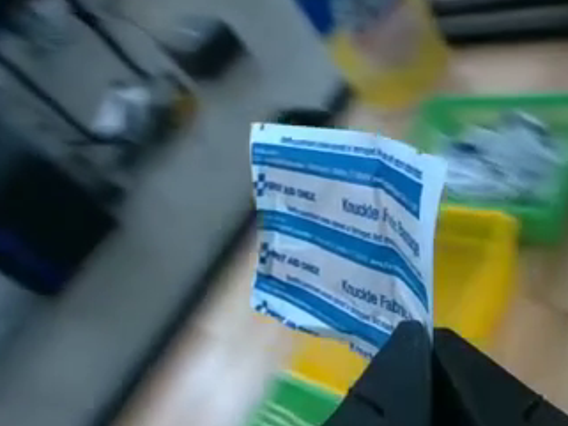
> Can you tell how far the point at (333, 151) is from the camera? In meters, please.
0.145
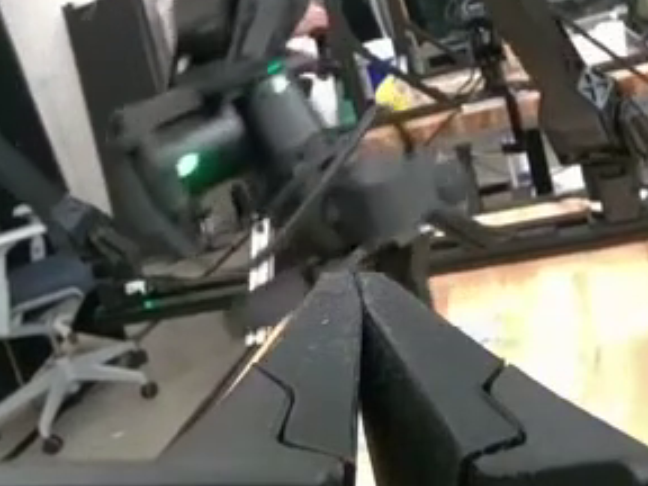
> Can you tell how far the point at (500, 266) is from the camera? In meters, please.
0.783
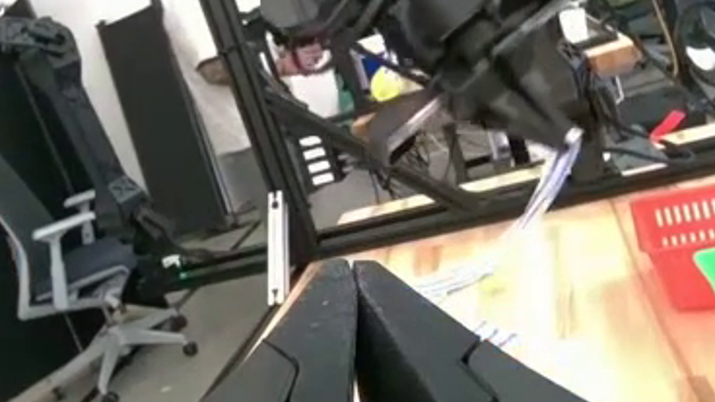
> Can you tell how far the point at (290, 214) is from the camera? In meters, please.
0.848
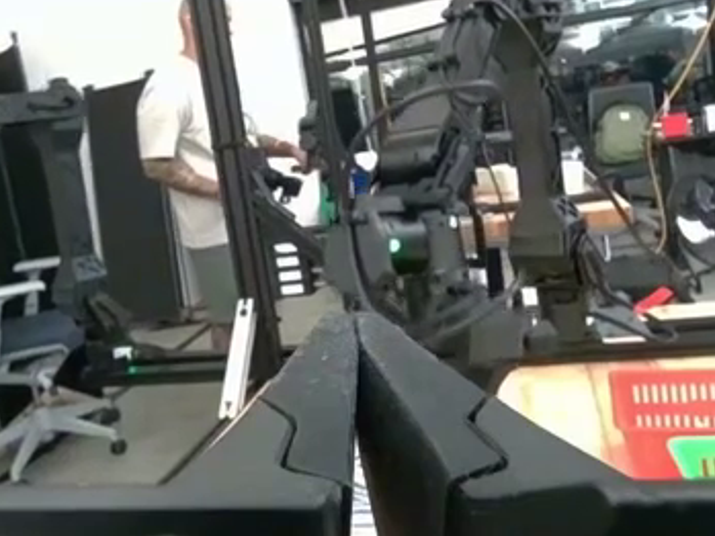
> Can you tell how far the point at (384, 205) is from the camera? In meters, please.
0.524
